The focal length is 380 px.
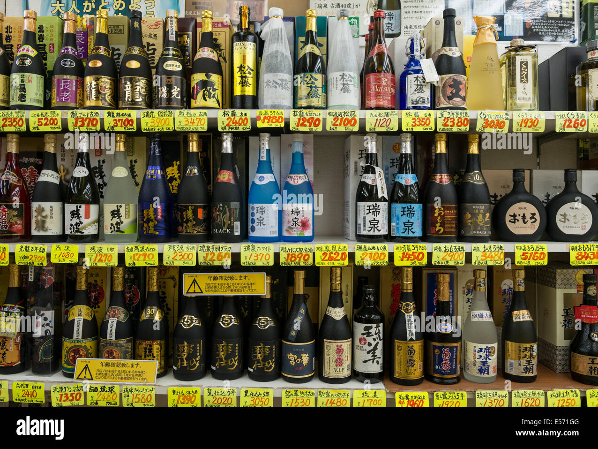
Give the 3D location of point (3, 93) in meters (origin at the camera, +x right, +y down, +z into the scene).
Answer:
(-1.02, -0.45, 1.30)

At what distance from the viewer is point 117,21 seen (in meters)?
1.37

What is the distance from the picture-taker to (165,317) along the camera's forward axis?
54.5 inches

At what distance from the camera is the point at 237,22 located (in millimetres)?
1594

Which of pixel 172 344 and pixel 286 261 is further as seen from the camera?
pixel 172 344

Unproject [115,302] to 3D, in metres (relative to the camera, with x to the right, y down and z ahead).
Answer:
(-0.66, 0.28, 1.34)

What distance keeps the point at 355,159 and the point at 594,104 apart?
32.2 inches

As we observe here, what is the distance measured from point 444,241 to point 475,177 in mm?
277

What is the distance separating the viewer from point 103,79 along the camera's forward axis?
1266mm

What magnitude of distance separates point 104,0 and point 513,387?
2.17 metres

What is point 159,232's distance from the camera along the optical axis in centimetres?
127

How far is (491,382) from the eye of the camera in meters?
1.28

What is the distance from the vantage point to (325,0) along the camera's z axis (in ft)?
5.35

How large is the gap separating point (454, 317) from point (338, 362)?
1.55 feet

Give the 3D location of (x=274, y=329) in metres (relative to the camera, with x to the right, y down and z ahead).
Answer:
(-0.09, 0.37, 1.33)

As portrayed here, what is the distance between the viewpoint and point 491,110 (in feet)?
4.21

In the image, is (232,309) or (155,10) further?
(155,10)

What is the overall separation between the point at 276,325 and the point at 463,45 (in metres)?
1.24

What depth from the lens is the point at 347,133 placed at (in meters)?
1.51

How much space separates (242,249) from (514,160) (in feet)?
3.96
